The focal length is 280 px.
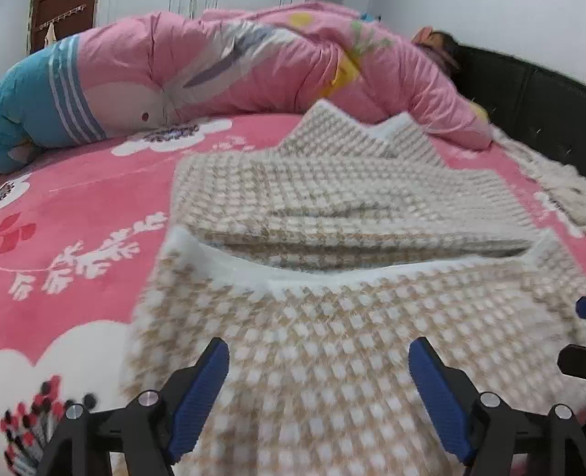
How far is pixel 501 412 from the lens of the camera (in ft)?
0.169

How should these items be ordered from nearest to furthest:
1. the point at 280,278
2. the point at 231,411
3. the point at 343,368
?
the point at 231,411, the point at 343,368, the point at 280,278

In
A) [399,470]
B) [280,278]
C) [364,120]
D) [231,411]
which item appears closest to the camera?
[399,470]

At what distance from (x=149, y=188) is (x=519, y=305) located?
0.397 meters

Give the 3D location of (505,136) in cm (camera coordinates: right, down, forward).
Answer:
(69.9, -37.2, 71.4)

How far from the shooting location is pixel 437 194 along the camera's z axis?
0.289 meters

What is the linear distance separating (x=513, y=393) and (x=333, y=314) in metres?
0.125

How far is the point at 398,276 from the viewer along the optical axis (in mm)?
178

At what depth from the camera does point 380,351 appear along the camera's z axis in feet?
0.477

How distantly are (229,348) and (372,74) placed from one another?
0.696 meters

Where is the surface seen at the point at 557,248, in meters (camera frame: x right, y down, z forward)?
(0.294, 0.000, 0.213)

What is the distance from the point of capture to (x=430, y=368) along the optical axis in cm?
8.5

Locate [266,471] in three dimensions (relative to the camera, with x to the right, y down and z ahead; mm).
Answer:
(-14, 103, 94)

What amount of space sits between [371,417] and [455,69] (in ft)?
4.574

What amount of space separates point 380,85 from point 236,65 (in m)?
0.354

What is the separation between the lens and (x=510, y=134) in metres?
0.810

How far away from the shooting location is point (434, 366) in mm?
83

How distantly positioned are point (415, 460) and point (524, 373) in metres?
0.098

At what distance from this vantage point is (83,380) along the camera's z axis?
123 mm

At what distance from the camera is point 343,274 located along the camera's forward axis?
187mm

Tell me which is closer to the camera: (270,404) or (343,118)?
(270,404)

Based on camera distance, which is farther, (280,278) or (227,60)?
(227,60)

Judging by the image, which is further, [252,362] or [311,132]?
[311,132]
